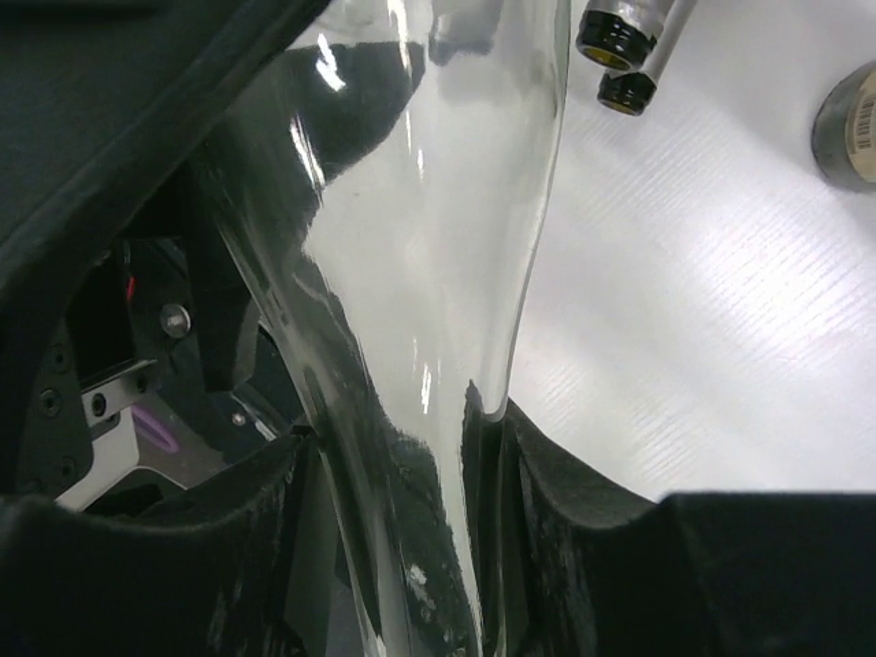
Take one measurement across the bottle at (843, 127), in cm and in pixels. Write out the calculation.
Actual size ~ 5.6 cm
Edges: (843, 80), (843, 186)
Size in the image = 186 - 80 = 106 px
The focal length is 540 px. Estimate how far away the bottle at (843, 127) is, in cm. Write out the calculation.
Depth = focal length * actual size / size in the image = 540 * 5.6 / 106 = 28.5 cm
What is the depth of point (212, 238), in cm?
16.1
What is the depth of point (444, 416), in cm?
11.2
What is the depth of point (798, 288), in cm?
33.2
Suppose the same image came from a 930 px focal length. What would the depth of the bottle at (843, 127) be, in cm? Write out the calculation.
Depth = focal length * actual size / size in the image = 930 * 5.6 / 106 = 49.1 cm
